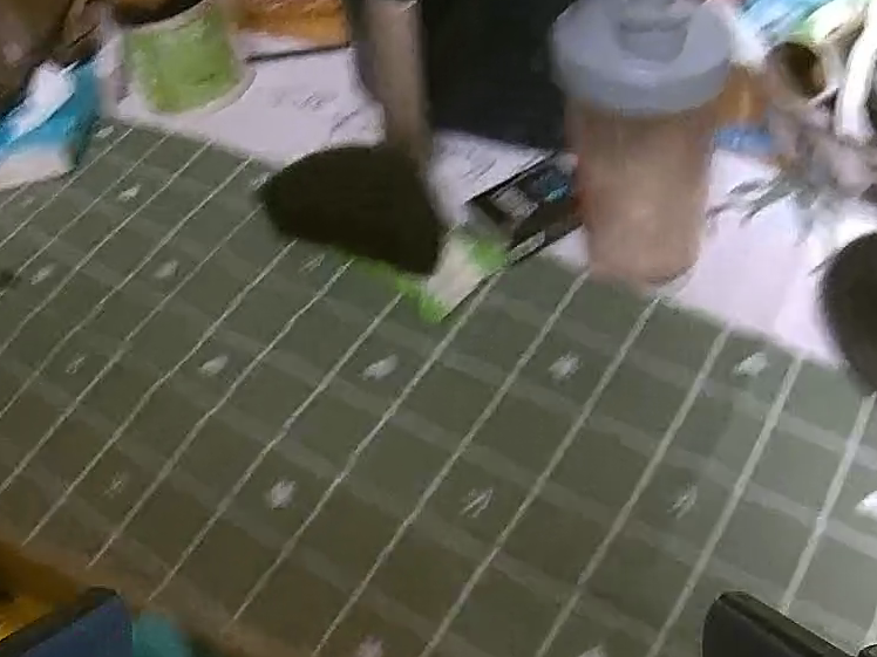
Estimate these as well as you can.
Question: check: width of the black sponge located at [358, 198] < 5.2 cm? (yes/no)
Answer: No

